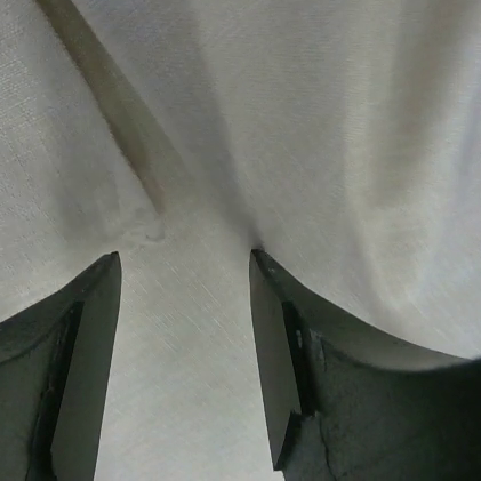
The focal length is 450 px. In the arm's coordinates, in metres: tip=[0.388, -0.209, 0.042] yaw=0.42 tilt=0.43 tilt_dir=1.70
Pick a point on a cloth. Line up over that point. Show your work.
Cloth: pixel (323, 98)
Spot straight below the gripper: (175, 223)
Offset right in the picture ≈ 0.053 m
Offset up in the picture ≈ 0.048 m
Picture right, in the arm's axes = (cos(yaw), sin(yaw)) = (cos(0.42), sin(0.42)) = (0.913, 0.408)
Picture up, in the arm's axes = (-sin(yaw), cos(yaw)) = (-0.408, 0.913)
Move = offset right × picture right + offset up × picture up = 0.053 × (0.913, 0.408) + 0.048 × (-0.408, 0.913) = (0.029, 0.065) m
Goal = tip + move = (0.388, -0.209) + (0.029, 0.065) = (0.417, -0.144) m
Distance to move = √(0.029² + 0.065²) = 0.071 m
Already lined up (within 0.02 m)? 0.071 ≥ 0.02, so no
